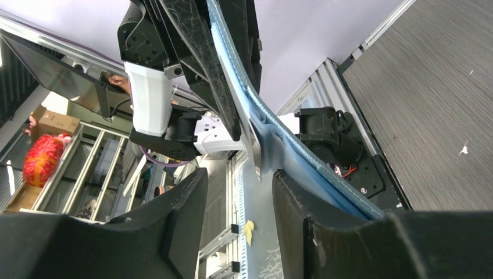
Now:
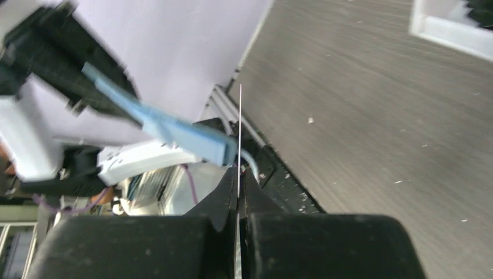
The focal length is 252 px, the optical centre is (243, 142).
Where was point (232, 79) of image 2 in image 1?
[351, 57]
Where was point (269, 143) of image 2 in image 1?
[382, 153]
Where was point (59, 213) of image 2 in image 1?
[145, 155]
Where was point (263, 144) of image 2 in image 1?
[374, 152]
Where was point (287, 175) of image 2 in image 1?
[399, 204]
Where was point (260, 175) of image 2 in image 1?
[360, 189]
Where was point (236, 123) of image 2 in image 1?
[343, 113]
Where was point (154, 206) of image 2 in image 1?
[224, 162]
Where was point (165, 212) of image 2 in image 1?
[233, 174]
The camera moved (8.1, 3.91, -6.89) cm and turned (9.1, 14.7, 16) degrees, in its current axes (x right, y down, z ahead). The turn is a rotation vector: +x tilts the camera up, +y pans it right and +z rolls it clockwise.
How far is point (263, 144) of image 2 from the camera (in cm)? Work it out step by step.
In image 1: (374, 152)
Lens distortion: small
Without the rotation = (374, 152) rotated by (-9.1, -14.7, -16) degrees = (305, 164)
Parallax in x = 305 - 263 = 42 px
Pixels from centre = 305 - 243 = 62 px
Depth = (focal length · move right - pixels from centre · move ahead) / parallax = (252 · 8.1 - 62 · (-6.89)) / 42 = (2041.2 - (-427.18)) / 42 = 2468.38 / 42 = 58.8 cm
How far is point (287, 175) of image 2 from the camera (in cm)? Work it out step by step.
In image 1: (399, 204)
Lens distortion: small
Without the rotation = (399, 204) rotated by (-9.1, -14.7, -16) degrees = (340, 204)
Parallax in x = 340 - 287 = 53 px
Pixels from centre = 340 - 243 = 97 px
Depth = (focal length · move right - pixels from centre · move ahead) / parallax = (252 · 8.1 - 97 · (-6.89)) / 53 = (2041.2 - (-668.33)) / 53 = 2709.53 / 53 = 51.1 cm
